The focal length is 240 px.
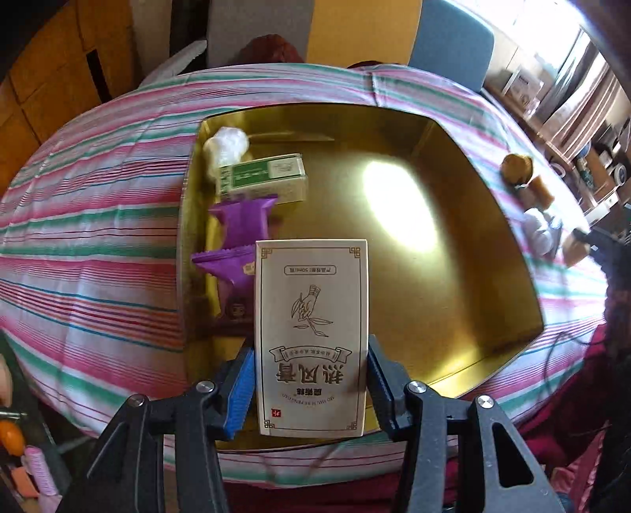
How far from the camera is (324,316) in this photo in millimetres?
102

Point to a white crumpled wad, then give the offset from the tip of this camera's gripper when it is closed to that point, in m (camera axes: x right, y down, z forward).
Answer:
[228, 143], offset (-0.074, -0.154, 0.057)

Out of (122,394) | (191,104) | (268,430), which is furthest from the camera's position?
(191,104)

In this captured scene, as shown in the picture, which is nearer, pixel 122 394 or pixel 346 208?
pixel 122 394

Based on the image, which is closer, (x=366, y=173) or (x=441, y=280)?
(x=441, y=280)

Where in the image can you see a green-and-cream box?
(262, 177)

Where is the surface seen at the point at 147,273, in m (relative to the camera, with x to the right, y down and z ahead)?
(-0.140, -0.002, 0.176)

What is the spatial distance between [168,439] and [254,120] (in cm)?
29.8

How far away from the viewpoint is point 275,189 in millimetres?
182

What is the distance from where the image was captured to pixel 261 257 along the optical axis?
106 millimetres

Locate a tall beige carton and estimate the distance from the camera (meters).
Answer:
[312, 339], 0.100 meters

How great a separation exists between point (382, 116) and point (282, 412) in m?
0.293

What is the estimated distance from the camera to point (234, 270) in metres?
0.137

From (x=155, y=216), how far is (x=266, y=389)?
0.198m

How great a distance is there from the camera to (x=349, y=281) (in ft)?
0.343

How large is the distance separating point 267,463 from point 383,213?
0.236 meters

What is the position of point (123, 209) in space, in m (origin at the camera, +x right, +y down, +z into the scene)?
(-0.201, -0.072, 0.197)

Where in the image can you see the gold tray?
[509, 220]

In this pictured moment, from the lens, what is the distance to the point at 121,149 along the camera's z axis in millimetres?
231

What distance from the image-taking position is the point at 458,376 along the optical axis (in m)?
0.158

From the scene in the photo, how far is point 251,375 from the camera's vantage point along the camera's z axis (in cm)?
9.5
